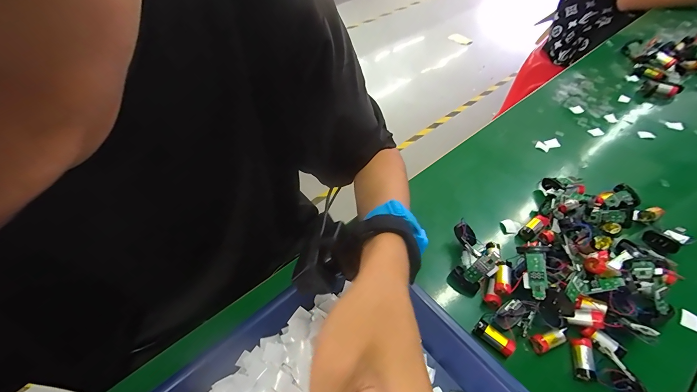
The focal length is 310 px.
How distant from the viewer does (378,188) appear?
0.324m

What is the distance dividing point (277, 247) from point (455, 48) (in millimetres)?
2492

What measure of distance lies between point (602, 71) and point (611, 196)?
37.9cm

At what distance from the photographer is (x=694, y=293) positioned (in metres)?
0.354

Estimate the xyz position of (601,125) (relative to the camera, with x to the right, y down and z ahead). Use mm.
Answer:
(422, -118, 518)

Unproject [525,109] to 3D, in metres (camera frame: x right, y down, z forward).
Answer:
(0.312, -0.153, 0.548)

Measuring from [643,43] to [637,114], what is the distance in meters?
0.236

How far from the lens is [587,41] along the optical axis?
1028 millimetres

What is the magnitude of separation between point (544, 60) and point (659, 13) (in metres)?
0.410

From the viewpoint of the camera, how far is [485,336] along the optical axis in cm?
30.3

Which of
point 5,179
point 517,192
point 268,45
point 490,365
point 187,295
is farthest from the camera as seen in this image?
point 517,192

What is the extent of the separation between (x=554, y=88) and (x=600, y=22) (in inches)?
26.32

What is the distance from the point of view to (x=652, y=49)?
61.4 cm

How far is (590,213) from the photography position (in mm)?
367

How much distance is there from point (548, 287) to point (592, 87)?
49.0 cm

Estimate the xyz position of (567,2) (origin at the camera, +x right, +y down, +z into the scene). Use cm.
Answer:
(74.6, -65.8, 105.8)

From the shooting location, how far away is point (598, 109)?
543 millimetres

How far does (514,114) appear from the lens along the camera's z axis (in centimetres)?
53.6

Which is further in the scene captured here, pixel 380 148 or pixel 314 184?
pixel 314 184

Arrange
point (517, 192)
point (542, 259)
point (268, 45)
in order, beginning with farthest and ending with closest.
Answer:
point (517, 192), point (542, 259), point (268, 45)

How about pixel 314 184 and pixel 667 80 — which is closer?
pixel 314 184

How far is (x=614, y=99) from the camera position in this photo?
0.562 metres

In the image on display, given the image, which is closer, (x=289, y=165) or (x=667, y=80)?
(x=289, y=165)
